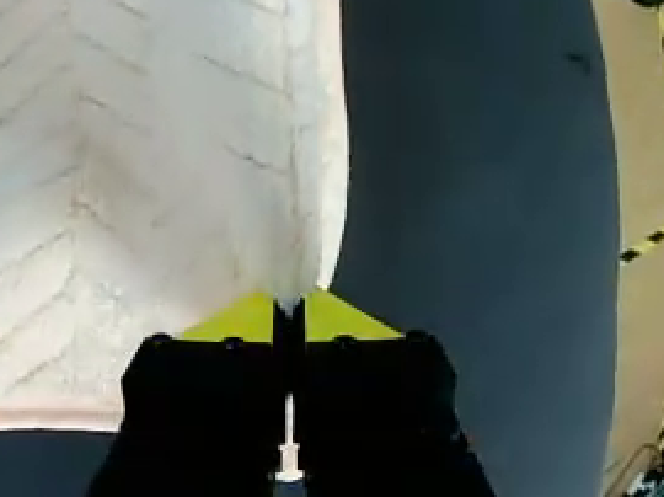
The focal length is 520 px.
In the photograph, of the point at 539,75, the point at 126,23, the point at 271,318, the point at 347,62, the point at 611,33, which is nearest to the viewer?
the point at 271,318

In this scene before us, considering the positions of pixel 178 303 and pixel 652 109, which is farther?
pixel 652 109

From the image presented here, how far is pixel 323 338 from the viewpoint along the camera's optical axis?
0.093m

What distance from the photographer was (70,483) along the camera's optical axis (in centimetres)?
18.4

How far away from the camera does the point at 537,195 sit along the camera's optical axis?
246 millimetres

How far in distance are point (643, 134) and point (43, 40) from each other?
162.3cm

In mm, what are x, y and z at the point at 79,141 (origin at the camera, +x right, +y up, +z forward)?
(-76, 29, 140)

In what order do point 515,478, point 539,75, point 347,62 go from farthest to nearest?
point 515,478 → point 539,75 → point 347,62

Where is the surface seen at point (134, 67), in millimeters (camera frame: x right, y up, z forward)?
(-59, 52, 140)

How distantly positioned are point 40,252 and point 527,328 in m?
0.226

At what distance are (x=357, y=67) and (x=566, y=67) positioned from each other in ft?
0.409

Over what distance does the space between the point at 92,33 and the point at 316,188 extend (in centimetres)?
8.8

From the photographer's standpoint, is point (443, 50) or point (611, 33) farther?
point (611, 33)

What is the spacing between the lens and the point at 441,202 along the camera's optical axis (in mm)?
224

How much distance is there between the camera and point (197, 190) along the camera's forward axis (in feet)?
0.471

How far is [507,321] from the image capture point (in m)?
0.252

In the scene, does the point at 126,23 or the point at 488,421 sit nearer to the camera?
the point at 126,23

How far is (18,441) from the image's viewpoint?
0.173 meters

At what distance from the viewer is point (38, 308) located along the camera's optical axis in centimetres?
14.4

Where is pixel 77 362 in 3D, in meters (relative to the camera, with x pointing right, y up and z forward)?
(-0.079, -0.041, 0.151)

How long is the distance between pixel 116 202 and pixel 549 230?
207 millimetres

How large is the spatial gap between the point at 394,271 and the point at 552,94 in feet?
0.402

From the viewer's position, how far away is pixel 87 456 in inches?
7.24
